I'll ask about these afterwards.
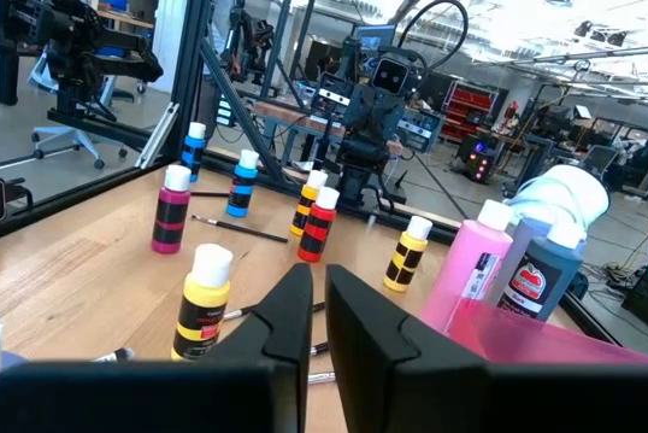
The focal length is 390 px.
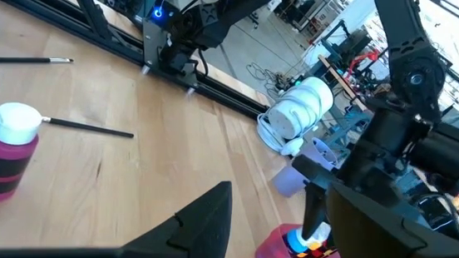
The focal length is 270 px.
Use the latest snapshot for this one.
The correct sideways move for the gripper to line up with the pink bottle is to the left.
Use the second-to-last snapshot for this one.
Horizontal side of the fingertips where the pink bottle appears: right
